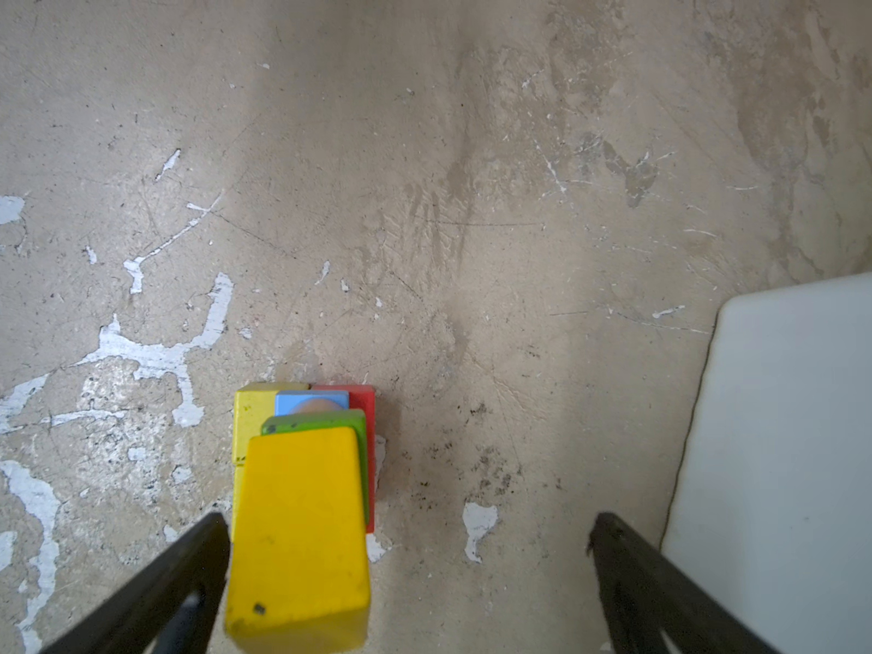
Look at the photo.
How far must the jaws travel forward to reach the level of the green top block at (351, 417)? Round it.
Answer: 0.03m
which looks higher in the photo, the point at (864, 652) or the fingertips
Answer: The fingertips
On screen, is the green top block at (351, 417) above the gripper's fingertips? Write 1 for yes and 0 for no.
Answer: 1
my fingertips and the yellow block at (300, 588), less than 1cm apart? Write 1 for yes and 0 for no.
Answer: 0
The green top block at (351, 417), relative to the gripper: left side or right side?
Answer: Left
